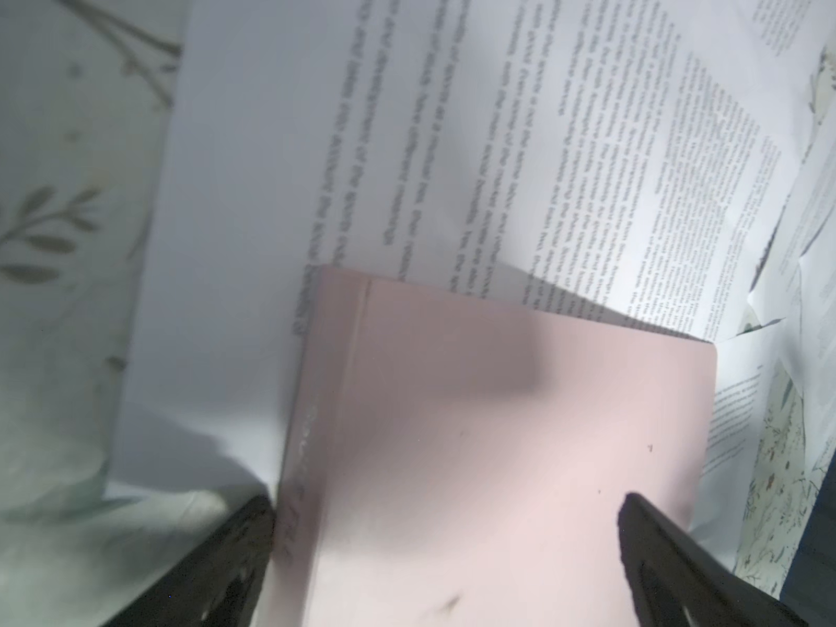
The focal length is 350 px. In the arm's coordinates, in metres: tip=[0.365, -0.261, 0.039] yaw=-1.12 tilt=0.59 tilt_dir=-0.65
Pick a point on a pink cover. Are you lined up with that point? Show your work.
Pink cover: at (483, 421)
Spot straight below the gripper: (438, 514)
Error right in the image ≈ 0.015 m
Error up in the image ≈ 0.022 m
Image right, in the arm's axes = (cos(yaw), sin(yaw)) = (cos(-1.12), sin(-1.12)) = (0.436, -0.900)
Image up, in the arm's axes = (-sin(yaw), cos(yaw)) = (0.900, 0.436)
Move = error right × image right + error up × image up = 0.015 × (0.436, -0.900) + 0.022 × (0.900, 0.436) = (0.026, -0.004) m
New position = tip + move = (0.365, -0.261) + (0.026, -0.004) = (0.391, -0.265) m
Length of the move = √(0.026² + (-0.004)²) = 0.026 m
Lined up (within 0.02 m)? 0.026 ≥ 0.02, so no
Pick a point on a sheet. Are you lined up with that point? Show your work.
Sheet: at (546, 155)
Spot straight below the gripper: (438, 514)
Error right in the image ≈ 0.056 m
Error up in the image ≈ 0.095 m
Image right, in the arm's axes = (cos(yaw), sin(yaw)) = (cos(-1.12), sin(-1.12)) = (0.436, -0.900)
Image up, in the arm's axes = (-sin(yaw), cos(yaw)) = (0.900, 0.436)
Move = error right × image right + error up × image up = 0.056 × (0.436, -0.900) + 0.095 × (0.900, 0.436) = (0.110, -0.009) m
New position = tip + move = (0.365, -0.261) + (0.110, -0.009) = (0.475, -0.270) m
Length of the move = √(0.110² + (-0.009)²) = 0.110 m
Lined up (within 0.02 m)? 0.110 ≥ 0.02, so no
